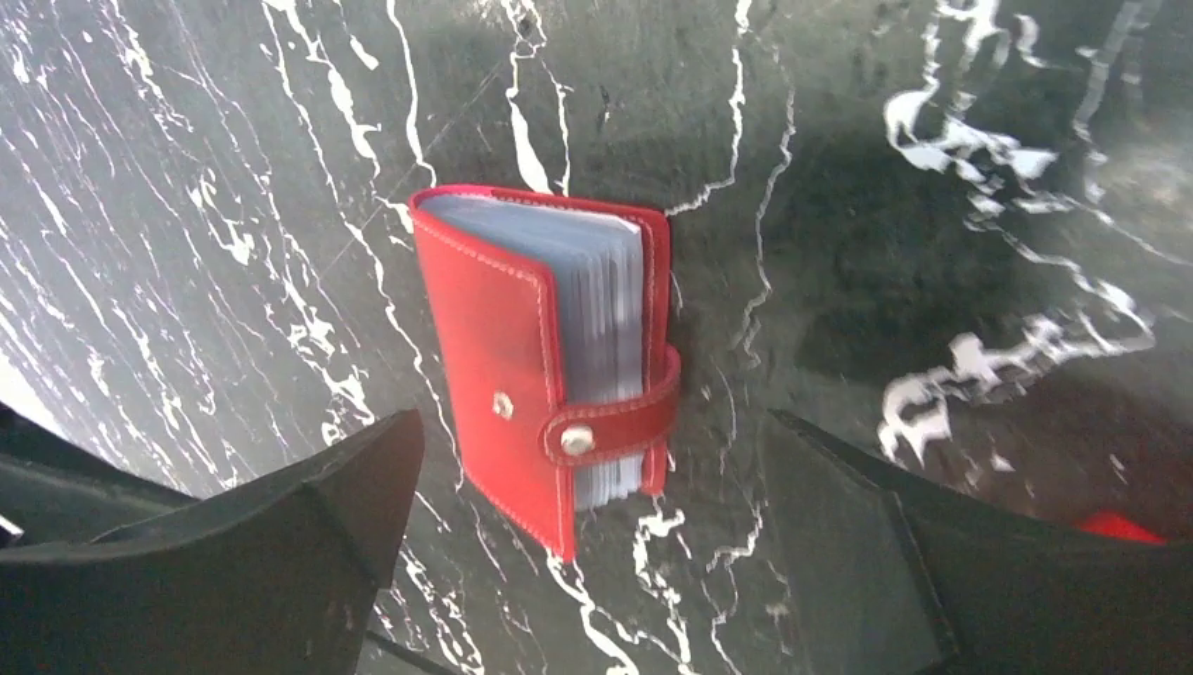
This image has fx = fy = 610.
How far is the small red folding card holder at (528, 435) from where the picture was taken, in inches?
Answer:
approximately 6.9 inches
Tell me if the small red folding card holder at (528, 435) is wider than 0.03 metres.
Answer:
yes
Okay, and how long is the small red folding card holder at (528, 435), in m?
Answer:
approximately 0.112 metres
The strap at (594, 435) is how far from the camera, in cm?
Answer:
approximately 16.0 centimetres
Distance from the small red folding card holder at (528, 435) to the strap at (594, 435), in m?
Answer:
approximately 0.024 metres
